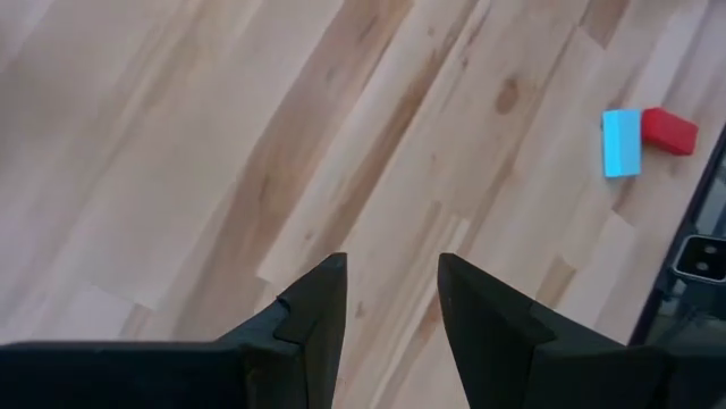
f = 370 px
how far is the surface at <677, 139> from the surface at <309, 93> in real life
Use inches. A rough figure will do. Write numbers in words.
fourteen inches

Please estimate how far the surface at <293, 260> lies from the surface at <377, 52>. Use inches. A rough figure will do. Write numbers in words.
six inches

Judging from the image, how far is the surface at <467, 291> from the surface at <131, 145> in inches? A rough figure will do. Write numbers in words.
nine inches

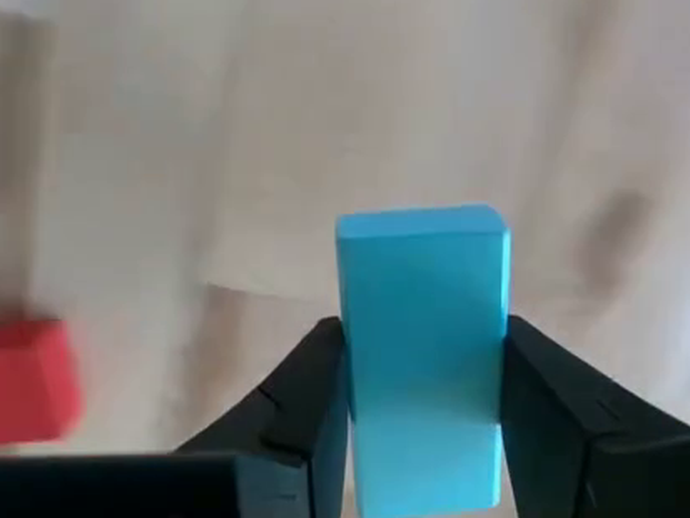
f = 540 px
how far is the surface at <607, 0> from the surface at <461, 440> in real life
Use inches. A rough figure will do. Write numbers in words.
four inches

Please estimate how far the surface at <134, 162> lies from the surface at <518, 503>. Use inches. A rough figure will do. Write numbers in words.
four inches

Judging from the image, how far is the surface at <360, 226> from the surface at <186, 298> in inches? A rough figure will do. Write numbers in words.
three inches

